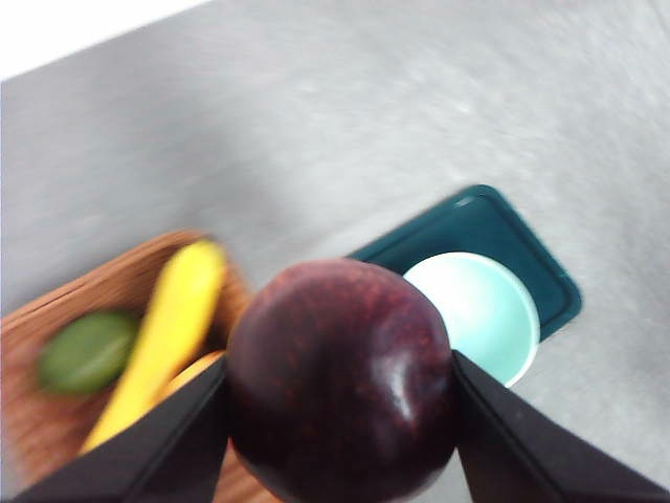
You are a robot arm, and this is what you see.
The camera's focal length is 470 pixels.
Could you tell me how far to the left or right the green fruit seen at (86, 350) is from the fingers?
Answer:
Left by 19.6 cm.
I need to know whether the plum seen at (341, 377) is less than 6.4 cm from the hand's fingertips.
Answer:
Yes.
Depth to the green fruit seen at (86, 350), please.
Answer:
36.3 cm.
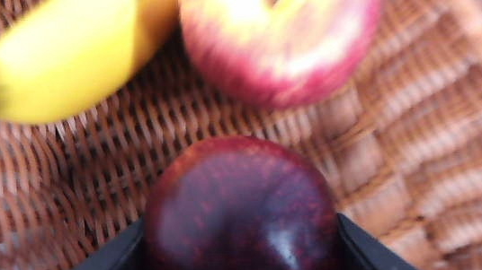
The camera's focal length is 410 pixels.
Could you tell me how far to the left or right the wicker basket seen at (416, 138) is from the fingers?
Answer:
Right by 6.8 cm.
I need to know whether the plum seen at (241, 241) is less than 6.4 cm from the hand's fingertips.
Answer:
Yes.
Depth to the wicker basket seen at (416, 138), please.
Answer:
16.3 cm.
